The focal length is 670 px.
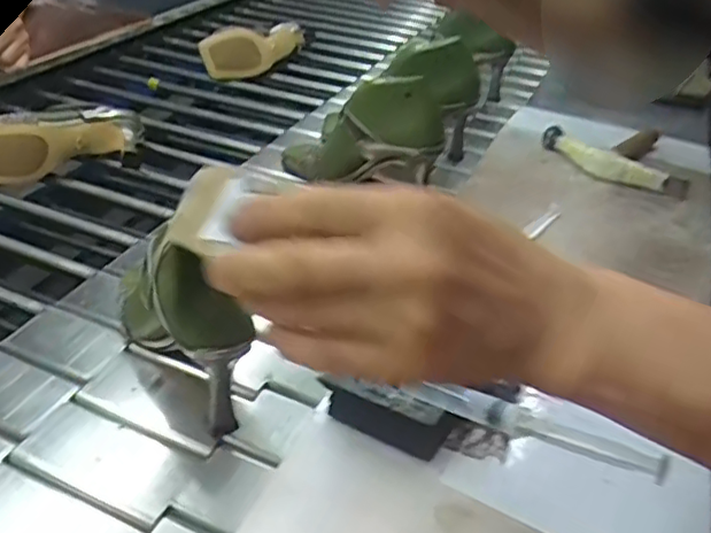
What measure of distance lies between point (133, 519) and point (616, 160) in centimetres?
60.8

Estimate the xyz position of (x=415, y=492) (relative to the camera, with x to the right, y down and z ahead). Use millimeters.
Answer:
(36, 136, 401)

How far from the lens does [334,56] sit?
1.287m

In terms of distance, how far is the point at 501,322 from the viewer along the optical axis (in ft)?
0.876

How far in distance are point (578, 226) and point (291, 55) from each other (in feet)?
2.342

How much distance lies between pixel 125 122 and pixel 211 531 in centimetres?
59.4

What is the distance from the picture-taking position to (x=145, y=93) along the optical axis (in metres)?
1.085

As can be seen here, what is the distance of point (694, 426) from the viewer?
28.6cm

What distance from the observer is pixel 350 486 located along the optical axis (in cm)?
39.8

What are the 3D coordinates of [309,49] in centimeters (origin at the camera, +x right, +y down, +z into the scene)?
(-8.7, -40.9, 125.9)

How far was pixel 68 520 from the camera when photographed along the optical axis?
17.25 inches

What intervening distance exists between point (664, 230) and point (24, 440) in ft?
2.021

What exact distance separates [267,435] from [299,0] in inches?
56.08

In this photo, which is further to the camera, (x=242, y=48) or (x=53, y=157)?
(x=242, y=48)

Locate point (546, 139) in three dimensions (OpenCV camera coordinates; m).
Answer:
(0.234, -0.156, 0.818)

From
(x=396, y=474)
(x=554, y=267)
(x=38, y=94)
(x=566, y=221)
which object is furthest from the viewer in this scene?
(x=38, y=94)

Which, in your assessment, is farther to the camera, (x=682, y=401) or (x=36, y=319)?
(x=36, y=319)

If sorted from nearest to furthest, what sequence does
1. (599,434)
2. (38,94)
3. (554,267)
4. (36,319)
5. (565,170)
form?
(554,267) < (599,434) < (36,319) < (565,170) < (38,94)

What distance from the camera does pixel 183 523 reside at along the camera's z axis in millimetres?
440

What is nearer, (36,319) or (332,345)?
(332,345)

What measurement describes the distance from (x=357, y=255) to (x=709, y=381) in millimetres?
160

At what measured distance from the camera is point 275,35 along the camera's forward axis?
116.0 cm

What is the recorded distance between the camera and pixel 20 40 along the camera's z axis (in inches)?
37.56
